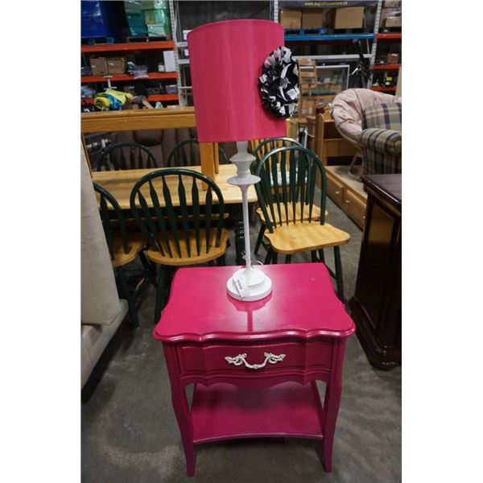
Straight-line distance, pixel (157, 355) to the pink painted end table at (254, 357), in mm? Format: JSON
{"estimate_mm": 898}
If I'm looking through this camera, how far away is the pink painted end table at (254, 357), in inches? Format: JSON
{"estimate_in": 40.0}
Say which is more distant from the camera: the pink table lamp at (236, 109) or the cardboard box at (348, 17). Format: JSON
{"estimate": "cardboard box"}
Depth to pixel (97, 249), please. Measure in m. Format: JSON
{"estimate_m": 1.359}
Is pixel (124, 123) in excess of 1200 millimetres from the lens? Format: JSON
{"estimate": true}
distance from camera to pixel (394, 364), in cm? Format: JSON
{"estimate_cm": 159.8}
